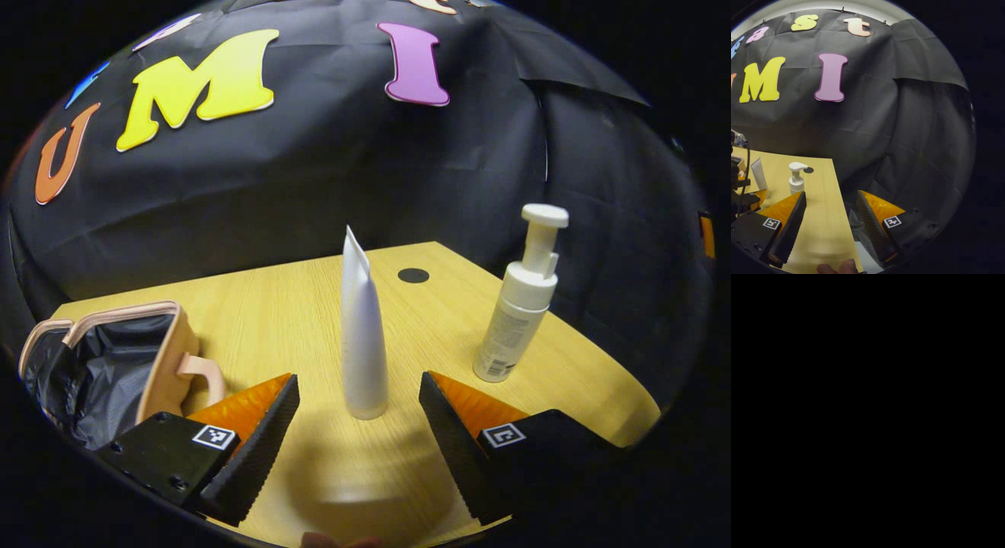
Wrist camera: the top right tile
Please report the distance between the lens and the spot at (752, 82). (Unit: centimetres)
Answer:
38.0 cm.
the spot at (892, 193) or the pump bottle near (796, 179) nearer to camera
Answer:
The pump bottle near (796, 179).
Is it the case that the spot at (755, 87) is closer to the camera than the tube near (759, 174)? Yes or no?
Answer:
No.
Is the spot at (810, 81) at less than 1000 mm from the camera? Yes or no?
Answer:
Yes.
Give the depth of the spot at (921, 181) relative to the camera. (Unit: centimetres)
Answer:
64.4 cm.
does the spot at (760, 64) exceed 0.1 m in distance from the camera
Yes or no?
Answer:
Yes.
